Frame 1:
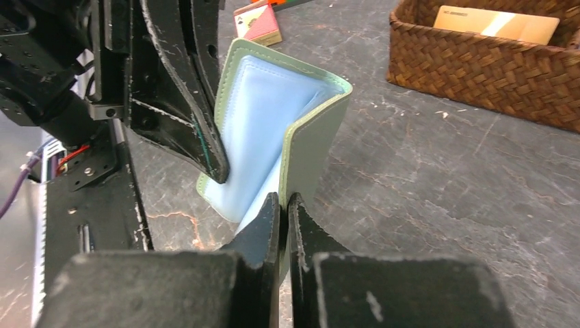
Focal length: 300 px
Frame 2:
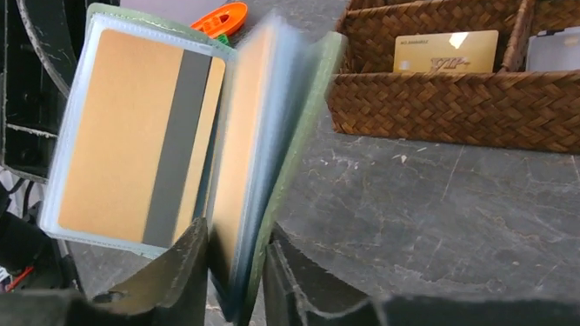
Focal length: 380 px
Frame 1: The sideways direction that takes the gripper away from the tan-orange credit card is left.
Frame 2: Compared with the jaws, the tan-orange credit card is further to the right in the image.
